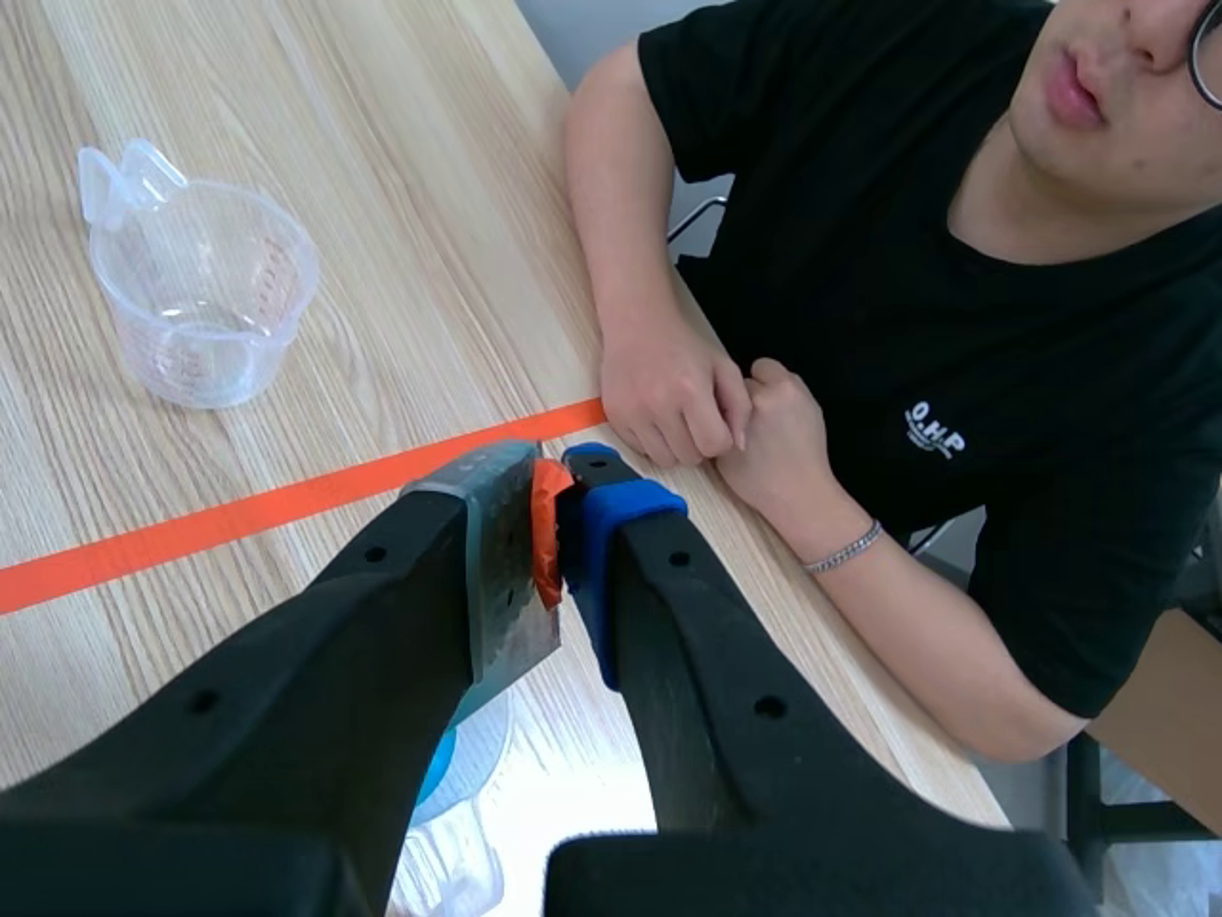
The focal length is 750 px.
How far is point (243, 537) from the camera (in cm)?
37.7
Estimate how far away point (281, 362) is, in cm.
39.8
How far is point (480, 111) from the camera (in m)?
0.611
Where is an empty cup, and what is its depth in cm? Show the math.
Position in the image: (197, 287)
Opposite edges: (132, 371), (214, 183)
Apparent span = sqrt((214 - 132)^2 + (371 - 183)^2) = 205 px
Actual span ≈ 10.1 cm
Distance from the camera = focal length * actual span / apparent span = 750 * 10.1 / 205 = 37.0 cm
